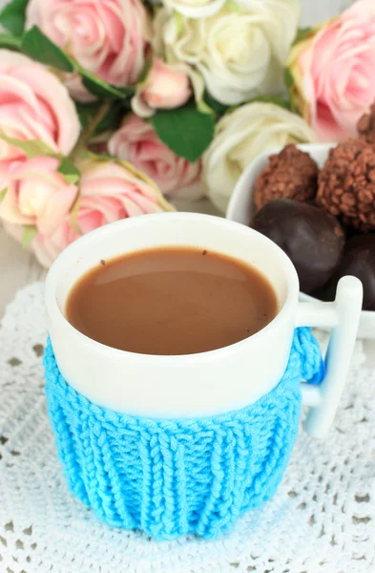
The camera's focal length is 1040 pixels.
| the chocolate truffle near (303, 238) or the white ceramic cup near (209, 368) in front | white ceramic cup |
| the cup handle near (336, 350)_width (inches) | 0.8 |
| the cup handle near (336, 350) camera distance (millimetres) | 352 |
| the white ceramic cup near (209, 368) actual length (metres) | 0.098 |
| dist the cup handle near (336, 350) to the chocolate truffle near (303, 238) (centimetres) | 9.1 |
